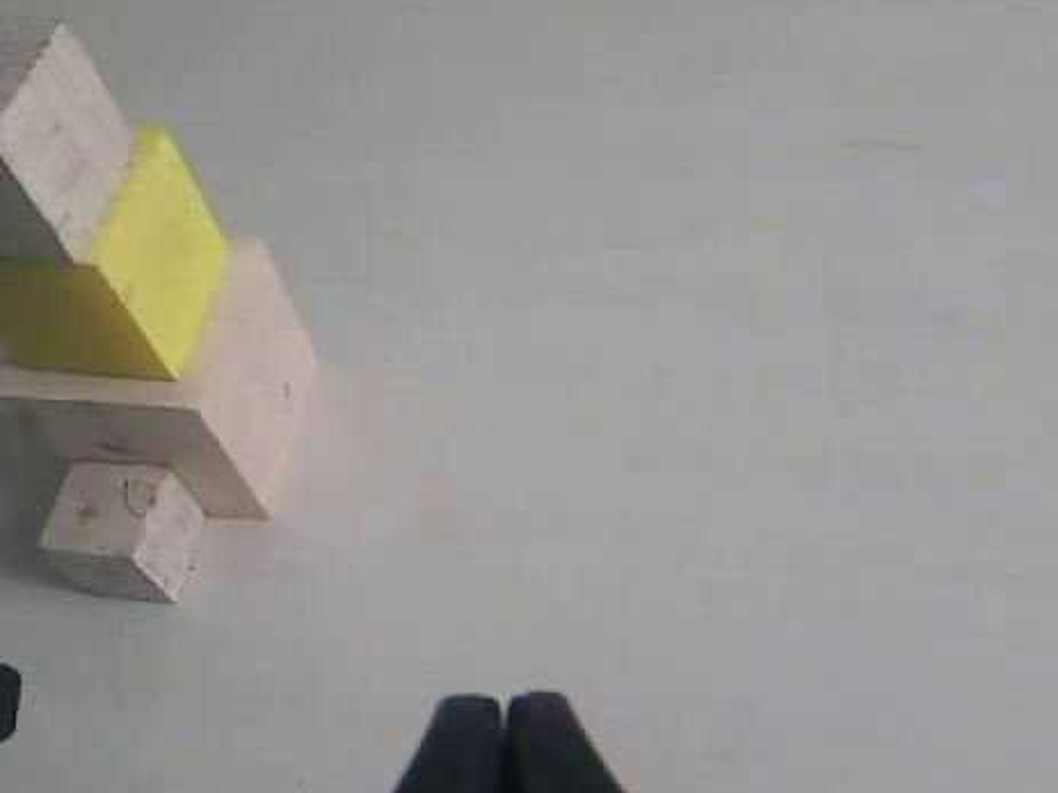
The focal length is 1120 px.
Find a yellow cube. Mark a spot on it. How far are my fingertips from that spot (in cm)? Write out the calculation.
Where the fingertips would meet: pixel (504, 781), depth ≈ 12.0 cm
Yellow cube: pixel (115, 314), depth ≈ 35.8 cm
Forward = object depth − fingertip depth = 35.8 − 12.0 = 23.8 cm
Right of the fingertips ≈ -12.0 cm
Down from the fingertips ≈ -8.1 cm
Straight-line distance = √(forward² + right² + down²) = √(23.8² + (-12.0)² + (-8.1)²) = 27.9 cm
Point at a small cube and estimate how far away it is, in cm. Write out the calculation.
Position in the image: (124, 526)
Opposite edges: (53, 506), (192, 550)
Apparent span = √((192 − 53)² + (550 − 506)²) = 146 px
Actual span ≈ 5.3 cm
Distance from the camera = focal length × actual span / apparent span = 1120 × 5.3 / 146 = 40.7 cm
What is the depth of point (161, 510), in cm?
42.2
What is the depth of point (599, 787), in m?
0.095
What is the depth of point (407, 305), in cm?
49.5
